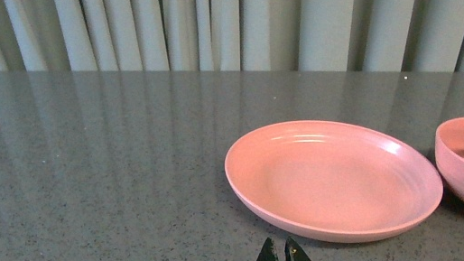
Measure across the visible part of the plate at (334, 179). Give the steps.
True size ≈ 18.2 cm
Edges: (224, 162), (439, 201)
Size in pixels = sqrt((439 - 224)^2 + (201 - 162)^2) = 219 px
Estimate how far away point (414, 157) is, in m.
0.350
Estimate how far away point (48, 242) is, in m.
0.281
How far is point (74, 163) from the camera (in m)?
0.390
